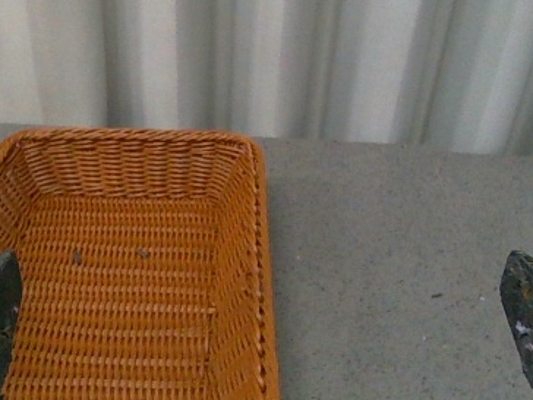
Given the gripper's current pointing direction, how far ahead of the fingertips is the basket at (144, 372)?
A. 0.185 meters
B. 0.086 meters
A. 0.185 meters
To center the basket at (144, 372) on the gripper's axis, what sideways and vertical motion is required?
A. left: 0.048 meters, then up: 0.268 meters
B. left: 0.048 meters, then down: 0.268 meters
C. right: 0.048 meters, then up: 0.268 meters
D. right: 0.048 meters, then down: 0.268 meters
B. left: 0.048 meters, then down: 0.268 meters
